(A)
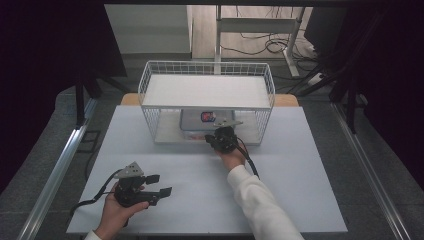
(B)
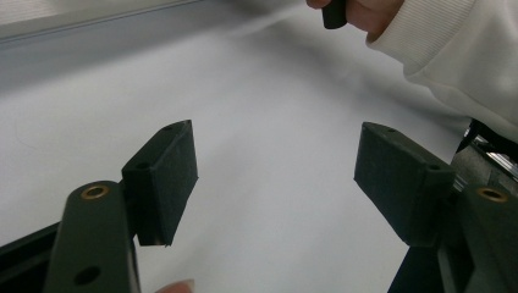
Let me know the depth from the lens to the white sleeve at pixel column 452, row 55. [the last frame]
0.236 metres
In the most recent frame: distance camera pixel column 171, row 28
0.252 metres
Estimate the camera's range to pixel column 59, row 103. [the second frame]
0.177 metres
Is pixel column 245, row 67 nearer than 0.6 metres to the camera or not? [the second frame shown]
Yes
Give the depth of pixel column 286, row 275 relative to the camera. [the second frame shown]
0.164 metres
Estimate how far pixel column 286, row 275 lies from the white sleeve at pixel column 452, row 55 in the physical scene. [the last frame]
0.236 metres
